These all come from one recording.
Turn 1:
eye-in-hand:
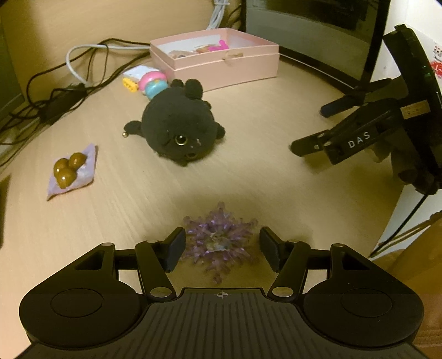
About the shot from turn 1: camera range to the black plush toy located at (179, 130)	18 centimetres.
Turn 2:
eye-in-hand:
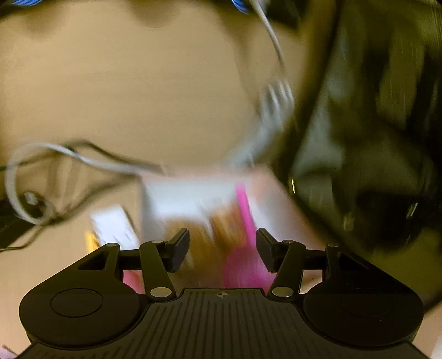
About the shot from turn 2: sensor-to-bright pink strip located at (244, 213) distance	29 centimetres.
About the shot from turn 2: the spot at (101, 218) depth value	26 centimetres.
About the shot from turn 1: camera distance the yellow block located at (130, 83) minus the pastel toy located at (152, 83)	5 centimetres.
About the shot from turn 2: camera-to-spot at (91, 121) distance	24 centimetres.
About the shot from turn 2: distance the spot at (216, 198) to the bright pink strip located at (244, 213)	5 centimetres.
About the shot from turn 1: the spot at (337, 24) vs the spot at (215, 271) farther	The spot at (337, 24).
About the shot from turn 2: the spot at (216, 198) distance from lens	31 centimetres.
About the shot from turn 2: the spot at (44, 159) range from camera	22 centimetres.
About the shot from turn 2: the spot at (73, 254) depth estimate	21 centimetres.
